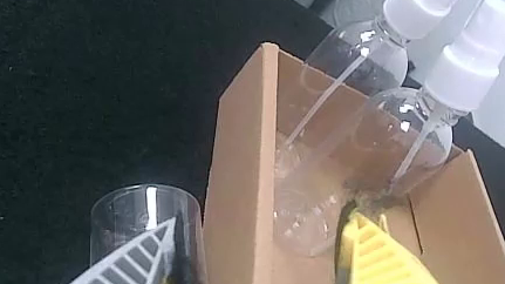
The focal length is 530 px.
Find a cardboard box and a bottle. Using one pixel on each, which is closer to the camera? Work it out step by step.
Cardboard box: at (445, 224), depth ≈ 31.7 cm
Bottle: at (394, 142), depth ≈ 22.3 cm
Comparison: 22.3 < 31.7
Closer: bottle
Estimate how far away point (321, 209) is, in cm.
27.6
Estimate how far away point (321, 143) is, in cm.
26.6
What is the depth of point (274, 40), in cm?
37.7
